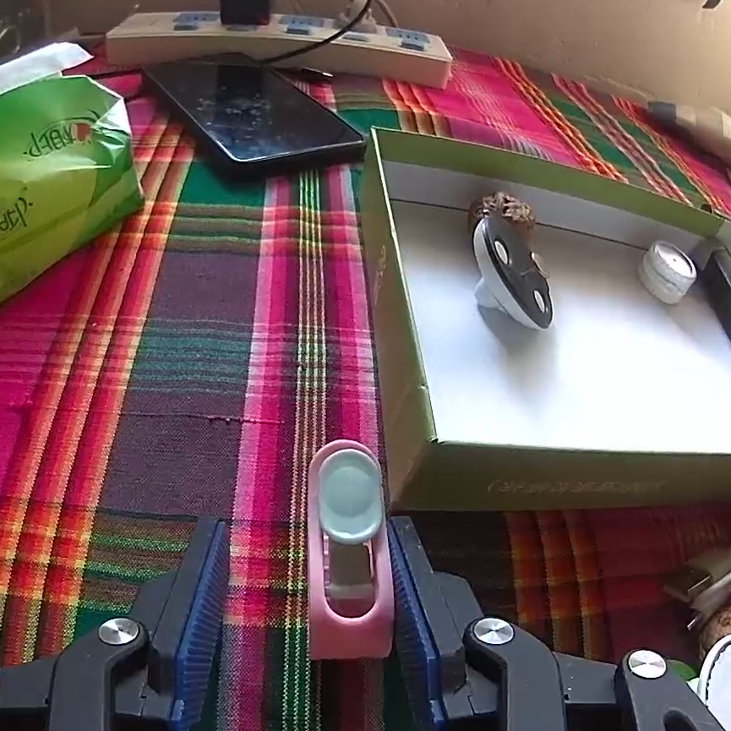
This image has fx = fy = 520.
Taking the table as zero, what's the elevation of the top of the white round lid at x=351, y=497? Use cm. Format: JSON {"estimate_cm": 2.6}
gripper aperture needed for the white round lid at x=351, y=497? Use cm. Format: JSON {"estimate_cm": 1.4}
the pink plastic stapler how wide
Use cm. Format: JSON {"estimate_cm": 1.7}
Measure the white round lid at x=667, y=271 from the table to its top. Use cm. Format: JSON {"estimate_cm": 2.0}
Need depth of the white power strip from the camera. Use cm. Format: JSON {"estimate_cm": 30.3}
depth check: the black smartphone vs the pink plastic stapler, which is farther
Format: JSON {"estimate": "black smartphone"}
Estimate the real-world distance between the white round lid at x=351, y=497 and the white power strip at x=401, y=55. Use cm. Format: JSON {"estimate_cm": 33.0}
